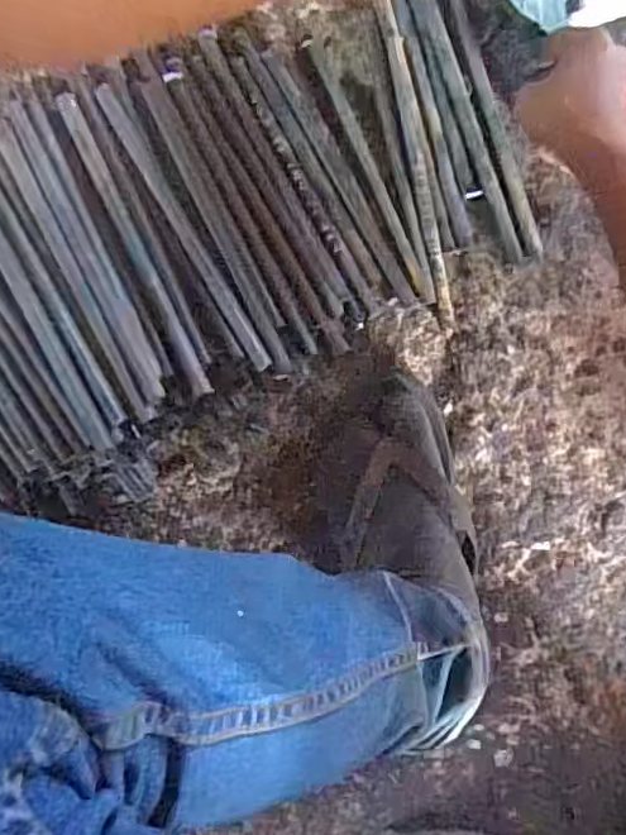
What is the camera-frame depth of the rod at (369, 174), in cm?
52.3
